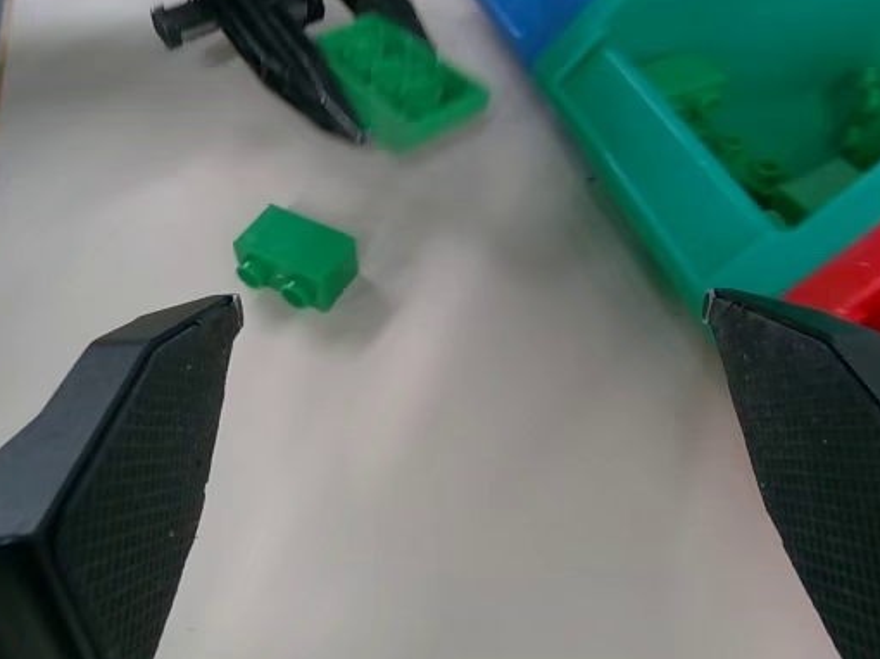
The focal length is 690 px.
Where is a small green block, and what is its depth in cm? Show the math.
Pixel: (294, 256)
Edge pixels: (242, 234), (349, 283)
Span in pixels = sqrt((349 - 242)^2 + (283 - 234)^2) = 118 px
Real span ≈ 3.5 cm
Distance from the camera = focal length * real span / span in pixels = 690 * 3.5 / 118 = 20.5 cm
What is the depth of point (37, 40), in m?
0.30
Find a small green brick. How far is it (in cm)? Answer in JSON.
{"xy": [808, 192], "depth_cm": 21.8}
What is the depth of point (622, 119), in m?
0.21
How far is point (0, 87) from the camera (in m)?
0.27
